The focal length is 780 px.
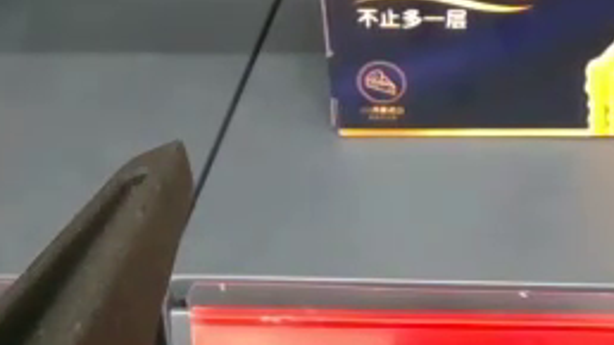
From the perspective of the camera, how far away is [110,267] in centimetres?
10.2

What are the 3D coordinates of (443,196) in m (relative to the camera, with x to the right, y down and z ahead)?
(0.048, 0.008, 0.268)

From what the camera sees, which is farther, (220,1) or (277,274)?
(220,1)

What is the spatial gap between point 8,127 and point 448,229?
0.179 m

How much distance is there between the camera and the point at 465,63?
10.89 inches

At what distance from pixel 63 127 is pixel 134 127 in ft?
0.091

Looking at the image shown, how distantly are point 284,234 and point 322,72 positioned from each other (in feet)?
0.334

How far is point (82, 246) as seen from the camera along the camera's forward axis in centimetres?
10.4

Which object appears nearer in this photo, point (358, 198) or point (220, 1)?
point (358, 198)

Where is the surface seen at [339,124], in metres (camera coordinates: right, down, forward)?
(0.013, -0.018, 0.300)

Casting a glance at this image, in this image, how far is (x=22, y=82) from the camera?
351mm

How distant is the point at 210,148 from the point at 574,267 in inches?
5.58

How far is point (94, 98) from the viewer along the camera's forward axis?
336 mm

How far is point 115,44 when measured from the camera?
1.217 ft

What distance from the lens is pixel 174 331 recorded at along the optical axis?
0.247 metres

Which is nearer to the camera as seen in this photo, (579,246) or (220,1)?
(579,246)

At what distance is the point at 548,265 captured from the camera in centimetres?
23.5

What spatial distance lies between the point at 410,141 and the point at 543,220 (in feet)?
0.213

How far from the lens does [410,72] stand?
0.281m

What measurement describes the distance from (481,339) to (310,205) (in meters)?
0.076

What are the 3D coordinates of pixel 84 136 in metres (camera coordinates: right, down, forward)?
(-0.082, -0.014, 0.315)
